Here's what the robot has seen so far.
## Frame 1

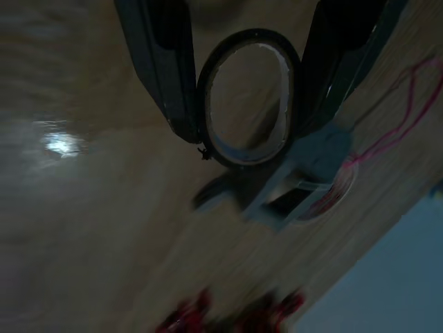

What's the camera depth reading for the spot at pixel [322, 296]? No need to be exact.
828 millimeters.

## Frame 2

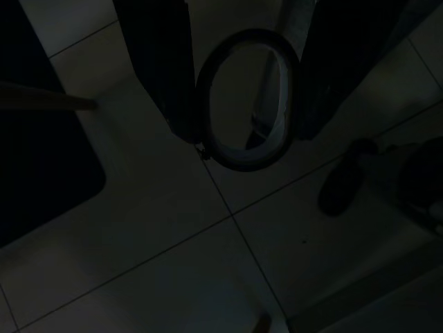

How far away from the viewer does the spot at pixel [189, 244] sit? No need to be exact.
685 millimeters.

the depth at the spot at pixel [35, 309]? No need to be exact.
701 millimeters.

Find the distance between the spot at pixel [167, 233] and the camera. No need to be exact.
690 millimeters.

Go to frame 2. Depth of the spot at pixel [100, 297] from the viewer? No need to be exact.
697 millimeters.

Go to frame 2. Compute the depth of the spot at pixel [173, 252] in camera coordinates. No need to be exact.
685 millimeters.

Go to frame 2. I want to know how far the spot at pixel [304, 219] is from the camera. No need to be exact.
687 millimeters.

